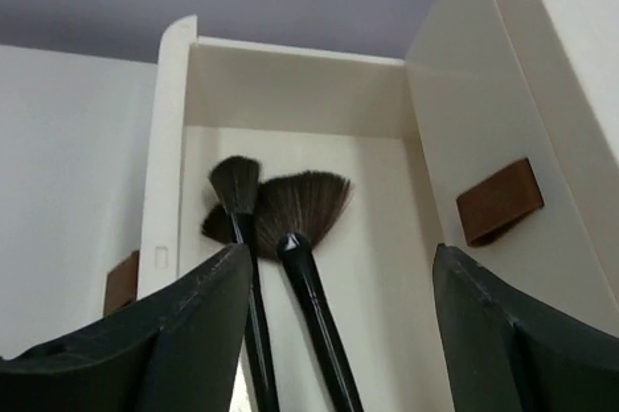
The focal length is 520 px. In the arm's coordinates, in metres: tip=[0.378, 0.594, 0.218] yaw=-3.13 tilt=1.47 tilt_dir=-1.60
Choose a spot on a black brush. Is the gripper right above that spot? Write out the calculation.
Black brush: at (233, 178)
Where the gripper would land: (255, 363)
Error right in the image ≈ -0.023 m
Error up in the image ≈ 0.089 m
Image right, in the arm's axes = (cos(yaw), sin(yaw)) = (cos(-3.13), sin(-3.13)) = (-1.000, -0.012)
Image up, in the arm's axes = (-sin(yaw), cos(yaw)) = (0.012, -1.000)
Move = error right × image right + error up × image up = -0.023 × (-1.000, -0.012) + 0.089 × (0.012, -1.000) = (0.024, -0.089) m
New position = tip + move = (0.378, 0.594) + (0.024, -0.089) = (0.402, 0.505) m
Distance to move = √(0.024² + (-0.089)²) = 0.092 m
Lined up (within 0.02 m)? 0.092 ≥ 0.02, so no
